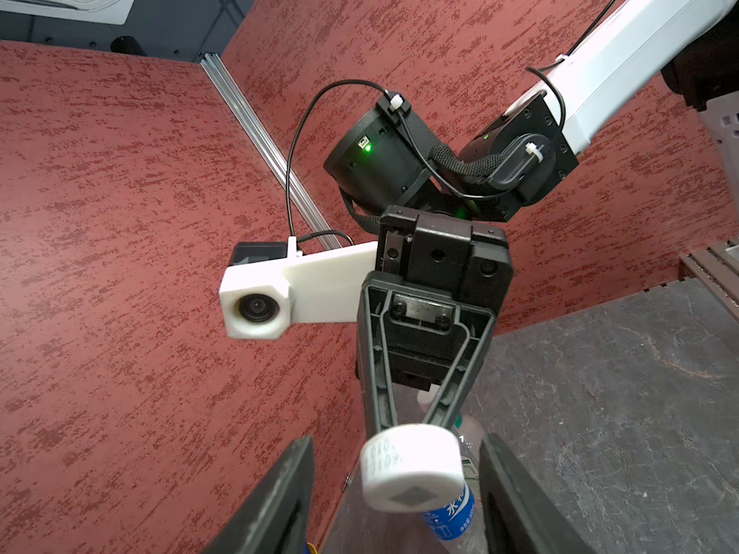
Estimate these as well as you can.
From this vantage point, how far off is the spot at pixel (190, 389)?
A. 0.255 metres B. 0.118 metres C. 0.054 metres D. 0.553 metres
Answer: D. 0.553 metres
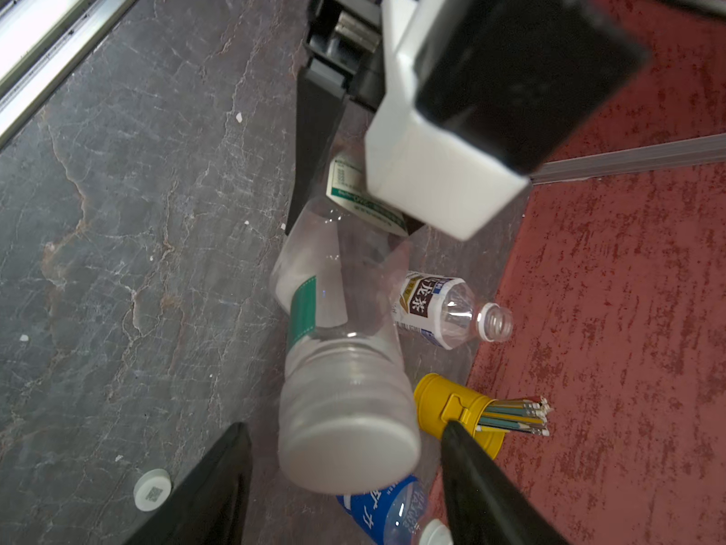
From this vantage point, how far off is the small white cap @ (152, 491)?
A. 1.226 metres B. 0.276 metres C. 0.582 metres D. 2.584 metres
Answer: B. 0.276 metres
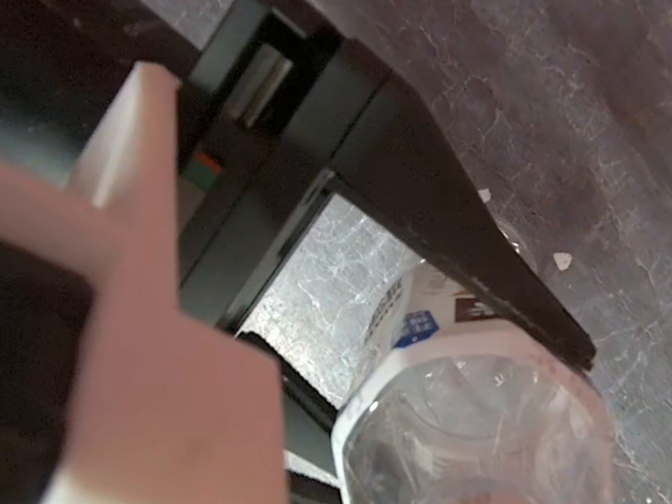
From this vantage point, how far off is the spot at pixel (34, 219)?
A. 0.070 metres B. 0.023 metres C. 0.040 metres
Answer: A. 0.070 metres
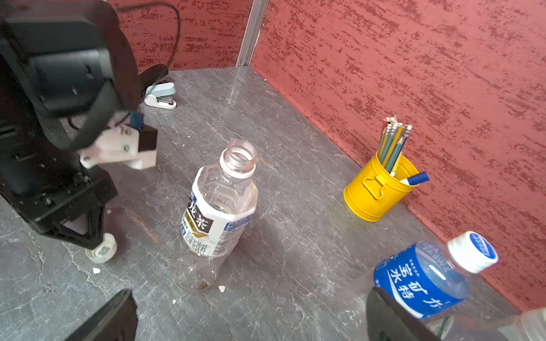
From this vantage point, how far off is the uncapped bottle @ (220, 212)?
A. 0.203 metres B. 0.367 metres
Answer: A. 0.203 metres
